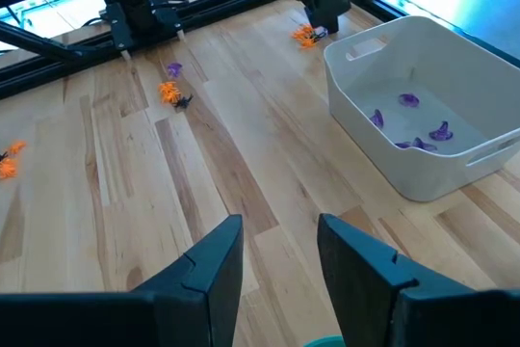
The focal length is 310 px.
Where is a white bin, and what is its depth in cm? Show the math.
Pixel: (475, 92)
Opposite edges: (369, 29), (502, 166)
Apparent size = √((502 − 369)² + (166 − 29)²) = 191 px
Physical size ≈ 20.4 cm
Distance = focal length × physical size / apparent size = 310 × 20.4 / 191 = 33.1 cm
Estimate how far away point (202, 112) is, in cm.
44.5
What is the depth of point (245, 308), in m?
0.275
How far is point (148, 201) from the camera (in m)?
0.363
